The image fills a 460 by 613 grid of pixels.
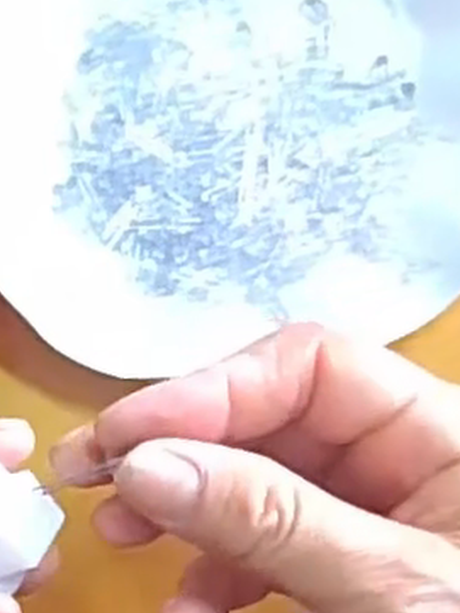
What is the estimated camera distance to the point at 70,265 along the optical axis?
32.2 cm

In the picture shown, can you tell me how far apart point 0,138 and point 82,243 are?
4.1 centimetres

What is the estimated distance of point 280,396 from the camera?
8.64 inches

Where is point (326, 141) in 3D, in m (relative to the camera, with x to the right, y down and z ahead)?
(0.027, -0.046, 0.322)

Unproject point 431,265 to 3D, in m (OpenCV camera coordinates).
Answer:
(0.055, -0.011, 0.307)

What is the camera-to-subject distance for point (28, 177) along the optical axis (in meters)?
0.332

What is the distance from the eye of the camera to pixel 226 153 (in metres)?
0.317

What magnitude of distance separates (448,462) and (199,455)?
49 millimetres

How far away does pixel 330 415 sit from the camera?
221mm

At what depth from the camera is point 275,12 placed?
33.8 centimetres

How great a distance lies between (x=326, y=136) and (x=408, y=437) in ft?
0.420

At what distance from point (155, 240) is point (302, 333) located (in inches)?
4.27

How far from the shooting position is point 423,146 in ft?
1.047

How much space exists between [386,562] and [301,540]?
0.016 meters

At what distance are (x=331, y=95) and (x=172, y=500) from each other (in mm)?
160

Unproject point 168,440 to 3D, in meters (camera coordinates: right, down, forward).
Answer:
(-0.012, 0.026, 0.210)

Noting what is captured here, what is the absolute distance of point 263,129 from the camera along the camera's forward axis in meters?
0.320

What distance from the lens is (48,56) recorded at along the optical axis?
340 mm
